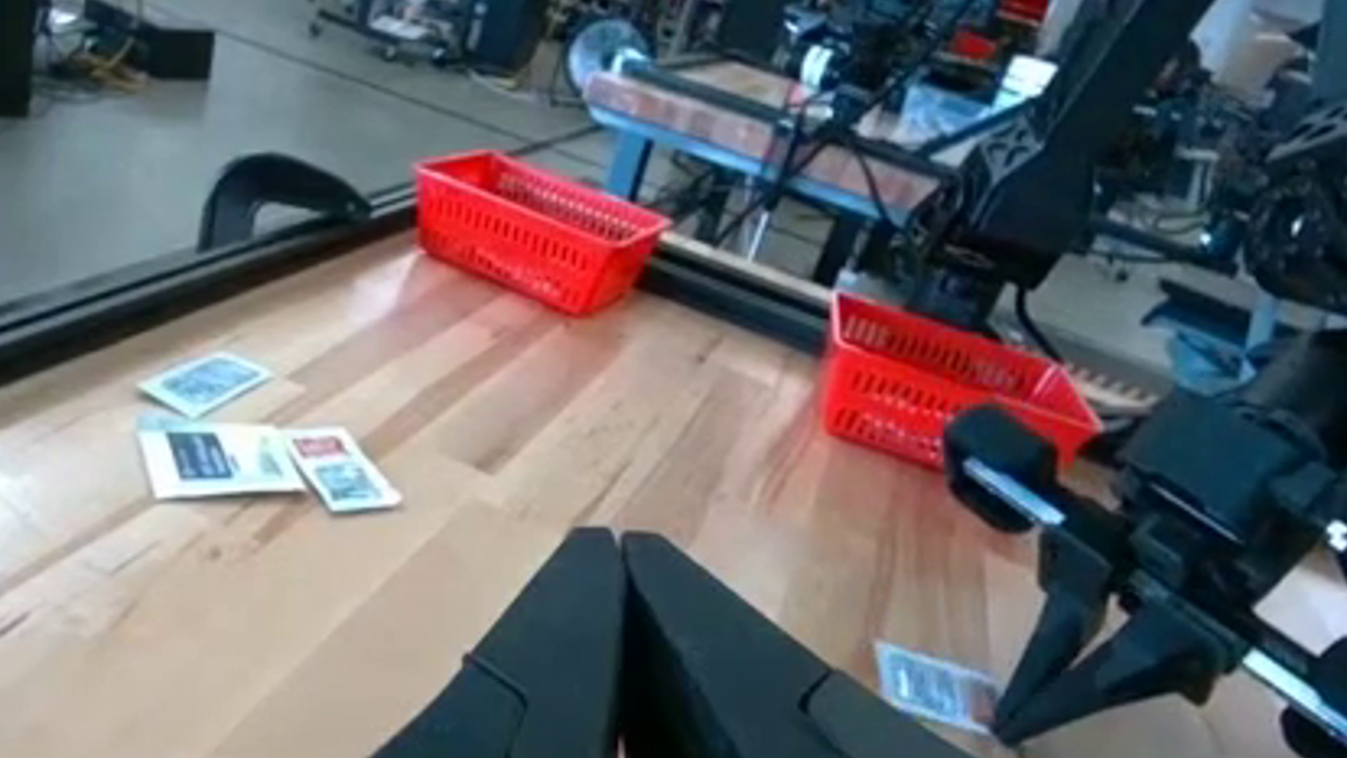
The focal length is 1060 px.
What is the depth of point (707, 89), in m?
1.434
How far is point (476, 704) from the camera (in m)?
0.068
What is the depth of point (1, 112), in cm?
301.1
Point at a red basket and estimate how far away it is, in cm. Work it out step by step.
Pixel: (515, 222)
Opposite edges: (417, 185), (635, 272)
Span in pixels = √((635 - 417)² + (272 - 185)²) = 235 px
Real span ≈ 15.1 cm
Depth = focal length × real span / span in pixels = 1060 × 15.1 / 235 = 68.1 cm
